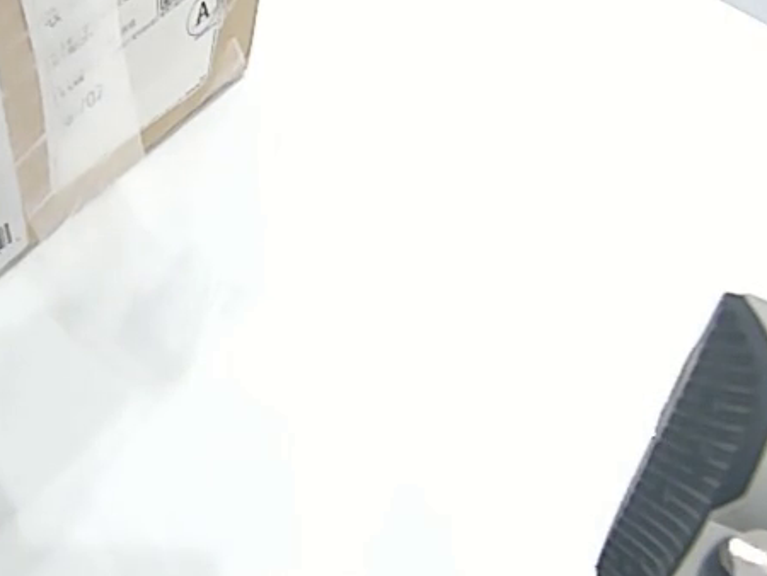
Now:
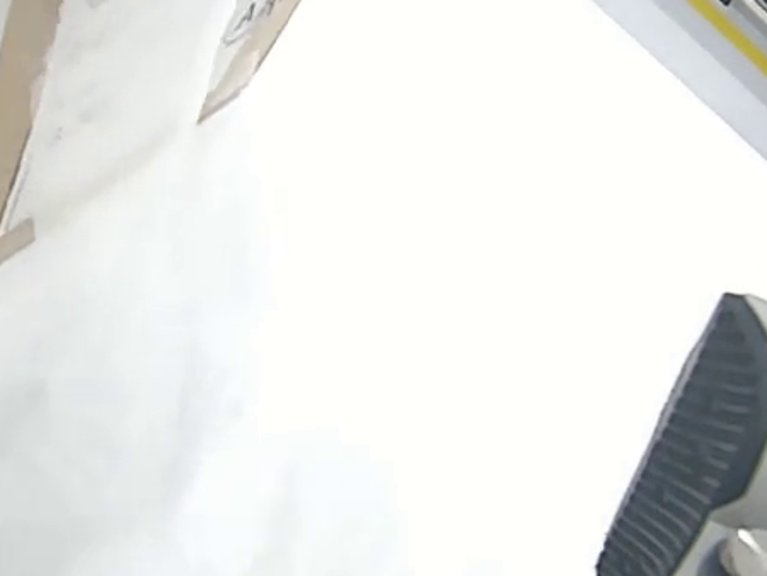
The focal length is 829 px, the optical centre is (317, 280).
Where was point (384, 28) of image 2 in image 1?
[369, 1]
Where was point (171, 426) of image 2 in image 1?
[200, 311]
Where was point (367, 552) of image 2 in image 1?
[358, 389]
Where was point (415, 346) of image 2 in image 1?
[398, 240]
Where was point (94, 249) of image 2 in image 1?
[138, 200]
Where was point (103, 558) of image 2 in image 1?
[154, 397]
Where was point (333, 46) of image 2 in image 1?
[323, 25]
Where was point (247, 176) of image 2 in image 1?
[254, 134]
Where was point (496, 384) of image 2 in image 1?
[475, 261]
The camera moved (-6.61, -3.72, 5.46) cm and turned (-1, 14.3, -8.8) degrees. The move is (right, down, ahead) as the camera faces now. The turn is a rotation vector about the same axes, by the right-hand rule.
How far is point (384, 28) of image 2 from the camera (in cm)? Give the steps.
In image 1: (369, 1)
Lens distortion: small
Corrected for the turn = (369, 1) rotated by (1, -14.3, 8.8) degrees = (205, -22)
Disparity in x = 205 - 384 = -179 px
Pixels from centre = 205 - 317 = -112 px
Depth = (focal length * move right - pixels from centre * move ahead) / disparity = (829 * (-6.61) - (-112) * 5.46) / (-179) = (-5479.69 - (-611.52)) / (-179) = -4868.17 / (-179) = 27.2 cm
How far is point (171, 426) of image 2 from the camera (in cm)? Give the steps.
In image 1: (200, 311)
Lens distortion: small
Corrected for the turn = (200, 311) rotated by (1, -14.3, 8.8) degrees = (-25, 262)
Disparity in x = -25 - 171 = -196 px
Pixels from centre = -25 - 317 = -342 px
Depth = (focal length * move right - pixels from centre * move ahead) / disparity = (829 * (-6.61) - (-342) * 5.46) / (-196) = (-5479.69 - (-1867.32)) / (-196) = -3612.37 / (-196) = 18.4 cm
